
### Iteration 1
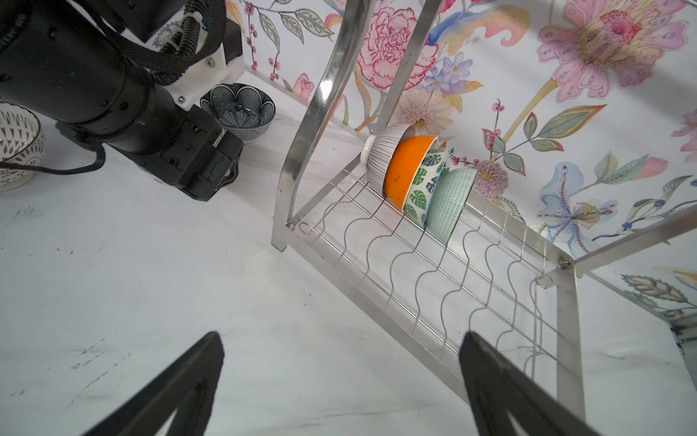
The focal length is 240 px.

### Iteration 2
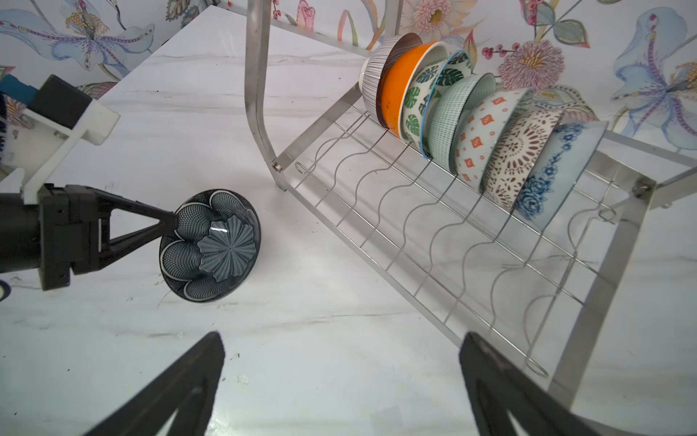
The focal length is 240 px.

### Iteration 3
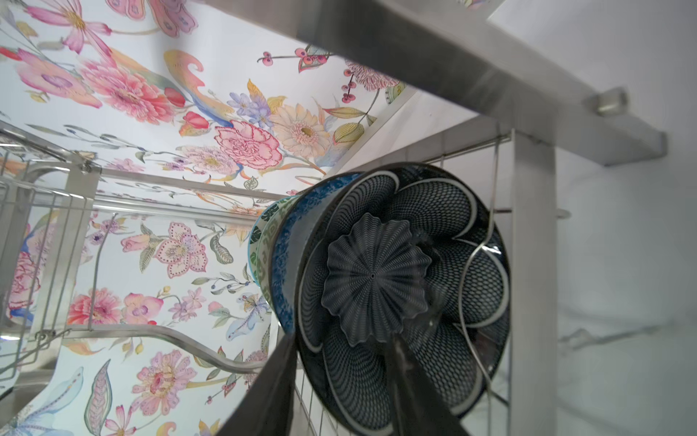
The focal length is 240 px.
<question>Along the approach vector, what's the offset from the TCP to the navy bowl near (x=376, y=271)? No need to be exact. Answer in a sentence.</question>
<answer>The navy bowl near (x=376, y=271) lies ahead of the gripper tips, along the gripper axis, by 0.05 m.</answer>
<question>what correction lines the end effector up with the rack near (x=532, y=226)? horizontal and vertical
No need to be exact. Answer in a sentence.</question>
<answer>To face the rack near (x=532, y=226) head-on, the hand should translate 0.08 m right and 0.04 m up.</answer>
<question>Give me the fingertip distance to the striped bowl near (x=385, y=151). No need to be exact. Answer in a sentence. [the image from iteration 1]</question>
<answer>Measured from the fingertips, the striped bowl near (x=385, y=151) is 0.28 m away.</answer>
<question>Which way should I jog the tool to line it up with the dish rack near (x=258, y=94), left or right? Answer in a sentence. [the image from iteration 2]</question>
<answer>The side of the gripper that the dish rack near (x=258, y=94) is on is the left.</answer>
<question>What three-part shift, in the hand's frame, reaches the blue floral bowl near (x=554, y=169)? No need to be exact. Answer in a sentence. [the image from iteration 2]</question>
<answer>Relative to the gripper's fingertips, the blue floral bowl near (x=554, y=169) is positioned 0.21 m right, 0.01 m up and 0.16 m forward.</answer>
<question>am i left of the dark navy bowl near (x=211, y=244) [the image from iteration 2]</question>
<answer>No.</answer>
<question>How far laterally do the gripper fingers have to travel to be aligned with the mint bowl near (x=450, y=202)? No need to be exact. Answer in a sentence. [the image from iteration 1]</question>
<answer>To be in line with the mint bowl near (x=450, y=202), the fingertips should slide 0.15 m right.</answer>
